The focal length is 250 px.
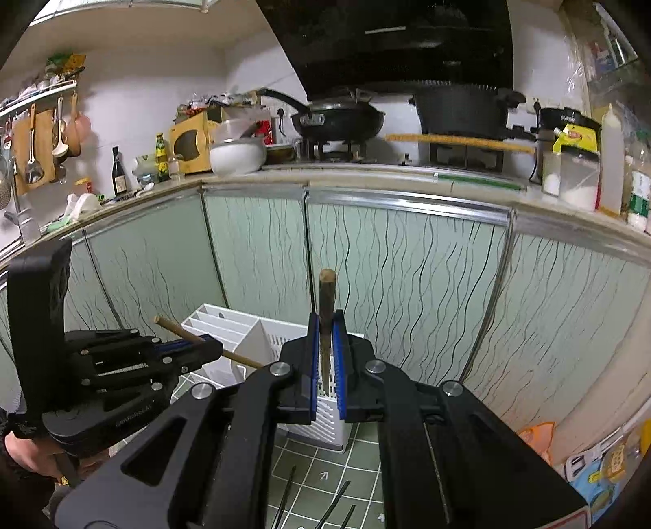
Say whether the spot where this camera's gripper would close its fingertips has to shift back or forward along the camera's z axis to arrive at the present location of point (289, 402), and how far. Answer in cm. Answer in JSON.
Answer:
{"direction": "back", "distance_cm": 6.0}

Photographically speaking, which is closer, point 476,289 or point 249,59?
point 476,289

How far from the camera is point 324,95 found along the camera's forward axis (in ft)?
3.126

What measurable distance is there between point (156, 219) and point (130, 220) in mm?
96

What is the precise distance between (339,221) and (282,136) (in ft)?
2.894

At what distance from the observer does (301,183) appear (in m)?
0.569

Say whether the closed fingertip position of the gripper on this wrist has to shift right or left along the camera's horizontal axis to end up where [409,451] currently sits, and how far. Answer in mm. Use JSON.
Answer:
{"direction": "right", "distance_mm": 20}

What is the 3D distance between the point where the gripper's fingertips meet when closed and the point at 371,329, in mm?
528

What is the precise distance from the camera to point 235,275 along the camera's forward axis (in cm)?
86.6

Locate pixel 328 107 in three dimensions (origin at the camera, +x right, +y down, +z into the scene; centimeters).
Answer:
(1.7, -44.3, 63.0)

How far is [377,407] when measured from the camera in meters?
0.066

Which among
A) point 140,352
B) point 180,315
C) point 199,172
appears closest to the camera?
point 140,352

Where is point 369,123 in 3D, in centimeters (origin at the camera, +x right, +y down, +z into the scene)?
(14.5, -42.7, 69.4)

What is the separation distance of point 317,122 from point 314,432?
742 millimetres

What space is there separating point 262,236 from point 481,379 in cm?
70.9

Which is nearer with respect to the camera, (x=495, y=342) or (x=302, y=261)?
(x=495, y=342)

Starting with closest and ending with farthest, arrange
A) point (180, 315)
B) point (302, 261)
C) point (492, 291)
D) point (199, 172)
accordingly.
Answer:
point (492, 291) < point (302, 261) < point (180, 315) < point (199, 172)

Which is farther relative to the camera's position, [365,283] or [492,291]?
[365,283]

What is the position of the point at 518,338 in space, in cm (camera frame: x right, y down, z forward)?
(41.5, 16.7, 39.1)

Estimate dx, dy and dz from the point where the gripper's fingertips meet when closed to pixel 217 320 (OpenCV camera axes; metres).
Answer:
(-0.144, 0.045, 0.181)

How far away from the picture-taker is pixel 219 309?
0.330m

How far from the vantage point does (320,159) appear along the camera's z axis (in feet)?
2.632

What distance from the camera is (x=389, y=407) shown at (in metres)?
0.061

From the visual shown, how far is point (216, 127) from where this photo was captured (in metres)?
0.684

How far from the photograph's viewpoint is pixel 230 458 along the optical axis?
0.139ft

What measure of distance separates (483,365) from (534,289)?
0.223m

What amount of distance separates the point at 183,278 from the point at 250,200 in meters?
0.394
